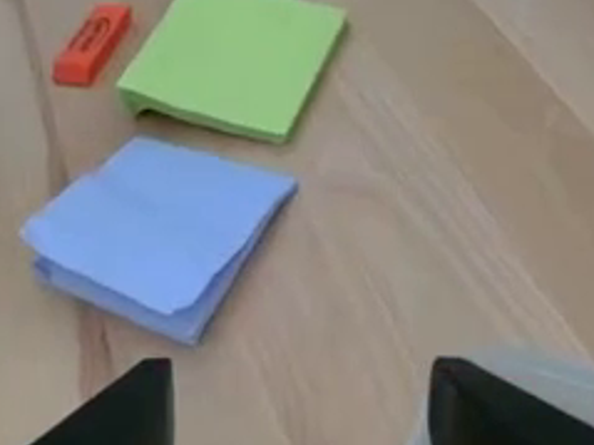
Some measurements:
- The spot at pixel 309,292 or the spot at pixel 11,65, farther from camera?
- The spot at pixel 11,65.
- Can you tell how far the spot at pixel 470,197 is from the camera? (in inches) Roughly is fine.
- 11 in.
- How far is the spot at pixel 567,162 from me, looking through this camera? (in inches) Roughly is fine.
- 12 in.
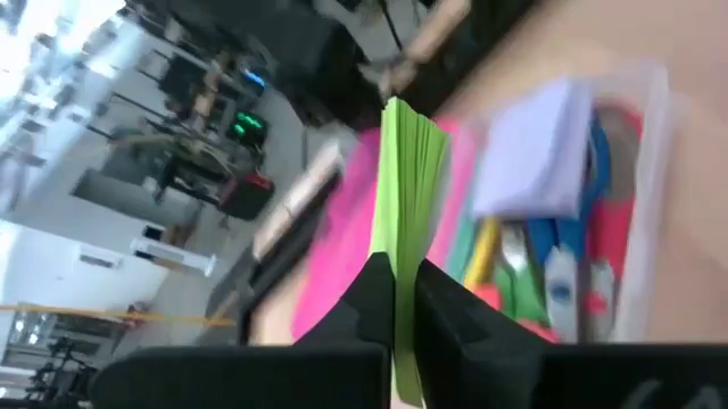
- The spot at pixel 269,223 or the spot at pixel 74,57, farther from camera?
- The spot at pixel 74,57.
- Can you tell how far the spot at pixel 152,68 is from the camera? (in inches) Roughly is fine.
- 176 in.
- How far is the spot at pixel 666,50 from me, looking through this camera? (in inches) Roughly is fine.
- 8 in.
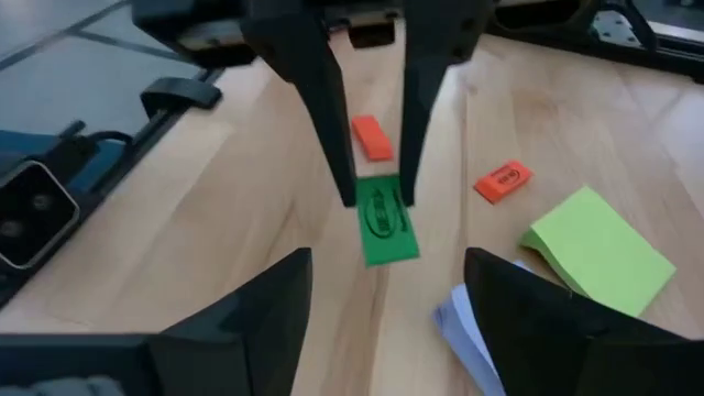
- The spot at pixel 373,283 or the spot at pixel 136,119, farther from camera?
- The spot at pixel 136,119.
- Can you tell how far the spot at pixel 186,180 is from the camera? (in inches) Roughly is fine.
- 9 in.
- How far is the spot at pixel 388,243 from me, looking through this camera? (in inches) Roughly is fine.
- 5 in.
